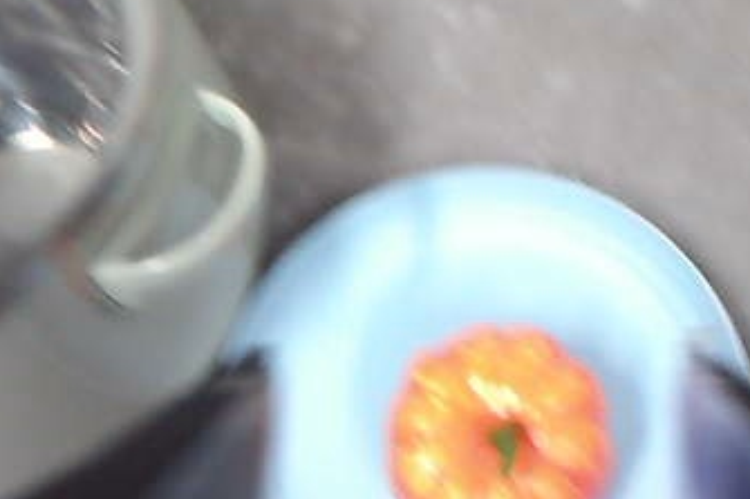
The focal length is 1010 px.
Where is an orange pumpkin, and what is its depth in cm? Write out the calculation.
Pixel: (498, 419)
Edges: (392, 445), (610, 445)
Apparent size = 610 - 392 = 218 px
Actual size ≈ 7.2 cm
Distance from the camera = focal length * actual size / apparent size = 1010 * 7.2 / 218 = 33.4 cm
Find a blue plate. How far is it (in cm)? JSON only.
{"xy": [433, 256], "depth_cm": 42.7}
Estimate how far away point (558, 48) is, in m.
0.485
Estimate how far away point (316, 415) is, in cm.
39.9
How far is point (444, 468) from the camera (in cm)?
32.8
